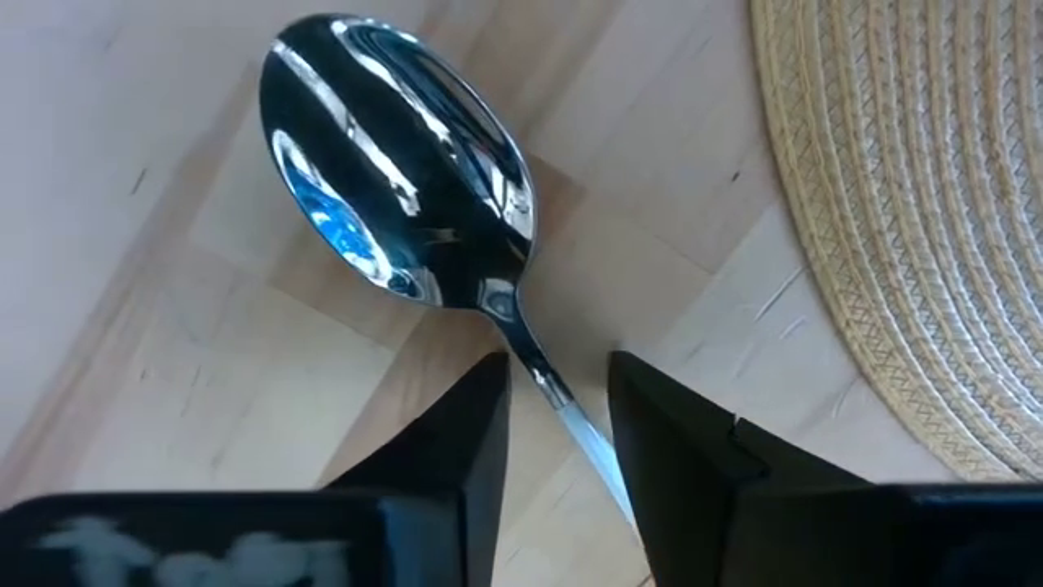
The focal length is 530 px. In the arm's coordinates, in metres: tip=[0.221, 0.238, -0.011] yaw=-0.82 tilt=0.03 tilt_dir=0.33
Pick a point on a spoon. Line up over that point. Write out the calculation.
Spoon: pixel (396, 154)
Going straight down, the gripper lands at: (570, 380)
Error right in the picture: about -0.027 m
Error up in the picture: about 0.047 m
Picture right, in the arm's axes = (cos(yaw), sin(yaw)) = (cos(-0.82), sin(-0.82)) = (0.682, -0.731)
Picture up, in the arm's axes = (-sin(yaw), cos(yaw)) = (0.731, 0.682)
Move = error right * picture right + error up * picture up = -0.027 * (0.682, -0.731) + 0.047 * (0.731, 0.682) = (0.016, 0.052) m
Target = tip + move = (0.221, 0.238) + (0.016, 0.052) = (0.237, 0.290) m
Distance to move = sqrt(0.016^2 + 0.052^2) = 0.054 m
Lined up to begin with (within 0.02 m)? 0.054 >= 0.02, so no
